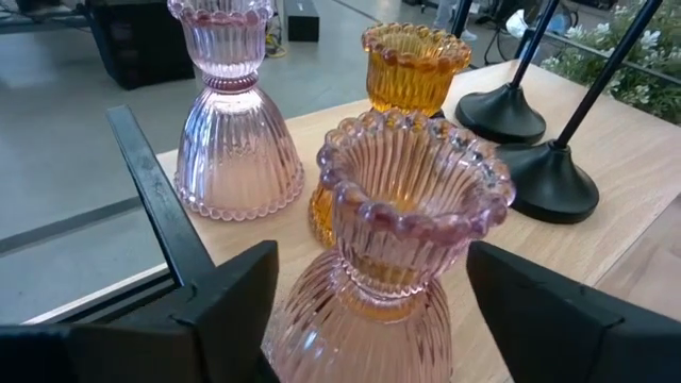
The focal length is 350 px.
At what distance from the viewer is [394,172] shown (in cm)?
10.6

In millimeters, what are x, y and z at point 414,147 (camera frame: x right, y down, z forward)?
(21, -14, 104)

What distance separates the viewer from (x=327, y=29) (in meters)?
3.309

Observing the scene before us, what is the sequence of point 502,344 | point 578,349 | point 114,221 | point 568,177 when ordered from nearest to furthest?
point 578,349 → point 502,344 → point 568,177 → point 114,221

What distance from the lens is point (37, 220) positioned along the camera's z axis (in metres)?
1.363

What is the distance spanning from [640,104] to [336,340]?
0.444 metres

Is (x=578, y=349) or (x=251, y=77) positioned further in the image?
(x=251, y=77)

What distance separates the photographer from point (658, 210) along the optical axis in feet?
0.692

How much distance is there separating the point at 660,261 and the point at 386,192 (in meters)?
0.442

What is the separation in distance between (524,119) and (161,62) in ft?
8.050

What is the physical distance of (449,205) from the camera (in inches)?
3.92

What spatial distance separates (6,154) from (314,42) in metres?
2.283

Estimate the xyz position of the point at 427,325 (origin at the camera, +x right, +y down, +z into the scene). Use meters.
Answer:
(0.028, 0.044, 0.115)

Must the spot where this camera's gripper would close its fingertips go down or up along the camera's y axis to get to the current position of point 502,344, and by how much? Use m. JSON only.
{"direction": "down", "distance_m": 0.019}

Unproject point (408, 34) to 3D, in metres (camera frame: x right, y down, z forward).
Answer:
(0.024, -0.060, 0.128)

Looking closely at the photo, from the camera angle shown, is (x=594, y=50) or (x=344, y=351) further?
(x=594, y=50)

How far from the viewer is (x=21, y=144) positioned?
66.54 inches

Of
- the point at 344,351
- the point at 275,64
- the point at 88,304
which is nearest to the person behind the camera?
the point at 344,351

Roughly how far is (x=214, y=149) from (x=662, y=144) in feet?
1.105

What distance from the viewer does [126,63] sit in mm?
2062

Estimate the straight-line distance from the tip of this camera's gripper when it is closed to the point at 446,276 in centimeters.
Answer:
6.4

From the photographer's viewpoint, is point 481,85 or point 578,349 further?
point 481,85

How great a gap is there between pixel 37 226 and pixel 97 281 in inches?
16.22

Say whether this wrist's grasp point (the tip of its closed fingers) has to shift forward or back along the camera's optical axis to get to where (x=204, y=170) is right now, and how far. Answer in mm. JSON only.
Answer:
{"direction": "forward", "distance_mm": 47}

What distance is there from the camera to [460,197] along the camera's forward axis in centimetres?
9.6

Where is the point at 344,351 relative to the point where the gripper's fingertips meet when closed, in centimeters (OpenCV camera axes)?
(-1.0, 3.2, 0.2)

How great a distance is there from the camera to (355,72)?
8.857 ft
